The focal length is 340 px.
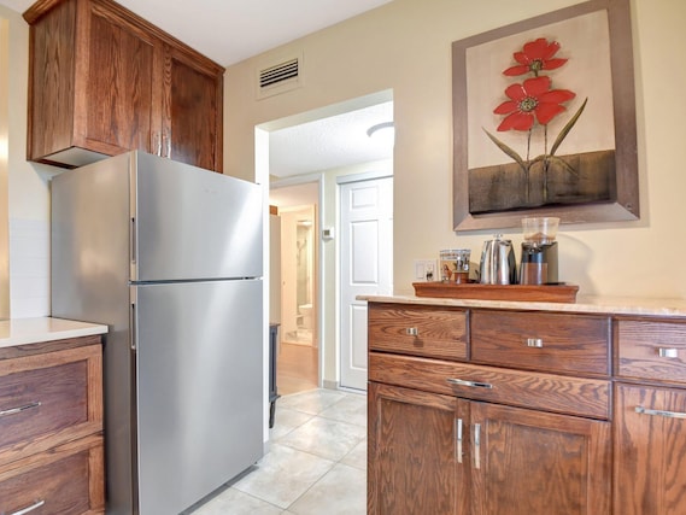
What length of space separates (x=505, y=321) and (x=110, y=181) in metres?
1.70

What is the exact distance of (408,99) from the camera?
5.44 feet

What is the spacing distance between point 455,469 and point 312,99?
1866 millimetres

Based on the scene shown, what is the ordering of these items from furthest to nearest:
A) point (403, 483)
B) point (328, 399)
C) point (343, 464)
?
1. point (328, 399)
2. point (343, 464)
3. point (403, 483)

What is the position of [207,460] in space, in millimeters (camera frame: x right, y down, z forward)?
(-666, 1000, 1700)

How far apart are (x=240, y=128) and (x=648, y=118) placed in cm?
206

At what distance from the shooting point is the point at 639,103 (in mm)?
1231

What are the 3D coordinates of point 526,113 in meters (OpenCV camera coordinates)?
(0.74, -0.58, 1.38)

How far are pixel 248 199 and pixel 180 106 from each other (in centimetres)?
74

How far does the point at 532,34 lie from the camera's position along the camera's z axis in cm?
139

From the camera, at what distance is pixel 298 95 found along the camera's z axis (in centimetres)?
199

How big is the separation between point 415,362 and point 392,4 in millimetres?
1702

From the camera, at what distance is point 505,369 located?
42.8 inches

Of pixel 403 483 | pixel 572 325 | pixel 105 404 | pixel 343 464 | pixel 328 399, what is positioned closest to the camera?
pixel 572 325

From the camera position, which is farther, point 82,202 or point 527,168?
point 82,202

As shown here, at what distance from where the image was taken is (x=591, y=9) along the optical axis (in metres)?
1.30

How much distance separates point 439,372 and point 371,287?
6.94ft

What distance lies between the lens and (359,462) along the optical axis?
6.85 feet

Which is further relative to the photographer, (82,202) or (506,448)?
(82,202)

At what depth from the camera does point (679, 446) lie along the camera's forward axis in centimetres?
88

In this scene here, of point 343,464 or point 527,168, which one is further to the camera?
point 343,464

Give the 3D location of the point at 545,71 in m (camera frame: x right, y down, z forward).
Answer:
(0.81, -0.74, 1.36)

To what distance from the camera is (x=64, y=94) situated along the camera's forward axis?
1614 mm
